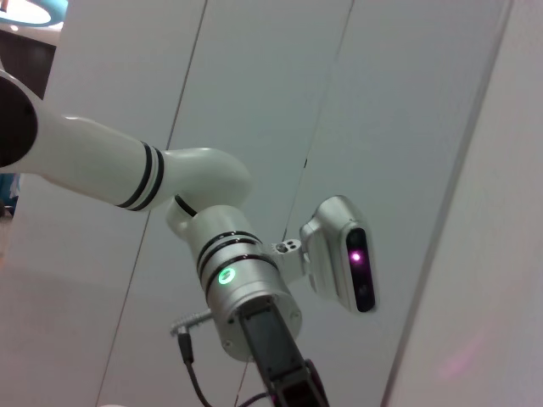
(1) Distance of the surface at (9, 286) from camera < 200cm? True or false?
Solution: True.
(2) How far from the camera would you say the surface at (530, 221) is (centimeters)? Use a full sentence.
Solution: Looking through the camera, the surface at (530, 221) is about 93cm away.
(3) Please tell me the depth of the surface at (42, 43) as seen from the camera. Give it in centimeters. Use a full sentence.
Solution: The z-distance from the camera to the surface at (42, 43) is 431cm.
(4) If you measured straight from the surface at (42, 43) to the surface at (354, 45) with a ruler, what would you get (centimeters)? Use a full sentence.
Solution: From the surface at (42, 43) to the surface at (354, 45) it is 376cm.
(5) What's the depth of the surface at (23, 245) in this frame (centimeters)? Use a full sentence.
Solution: The camera is separated from the surface at (23, 245) by 151cm.
